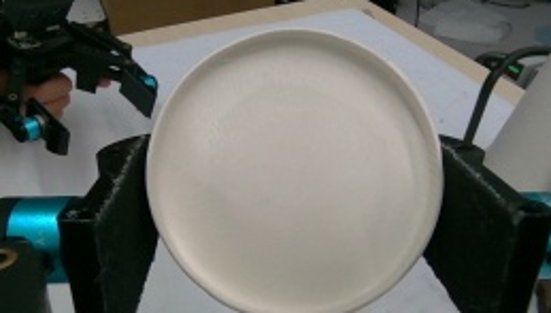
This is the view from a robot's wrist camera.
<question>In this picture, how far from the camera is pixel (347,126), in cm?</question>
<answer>About 9.8 cm from the camera.</answer>
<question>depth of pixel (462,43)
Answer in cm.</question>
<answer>I'd say 225.4 cm.</answer>
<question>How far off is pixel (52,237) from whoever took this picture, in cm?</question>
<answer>7.8 cm, roughly.</answer>
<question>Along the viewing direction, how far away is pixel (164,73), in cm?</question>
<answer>About 52.6 cm.</answer>
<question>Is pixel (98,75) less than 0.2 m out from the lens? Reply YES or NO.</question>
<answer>NO.</answer>
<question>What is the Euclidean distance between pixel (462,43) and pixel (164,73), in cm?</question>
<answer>Somewhere around 204.0 cm.</answer>
